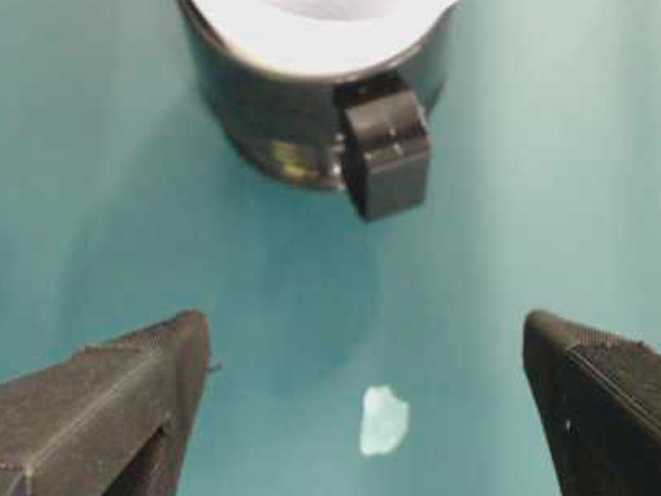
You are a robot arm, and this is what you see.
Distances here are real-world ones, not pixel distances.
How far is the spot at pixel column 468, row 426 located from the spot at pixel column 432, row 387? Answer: 1.4 centimeters
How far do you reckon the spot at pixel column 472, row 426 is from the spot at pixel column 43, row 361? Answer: 11.6 centimeters
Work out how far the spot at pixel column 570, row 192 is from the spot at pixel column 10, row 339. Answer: 16.2 centimeters
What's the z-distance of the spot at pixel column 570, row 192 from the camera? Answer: 29.7 centimeters
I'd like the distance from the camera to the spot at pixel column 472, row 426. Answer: 27.0 centimeters
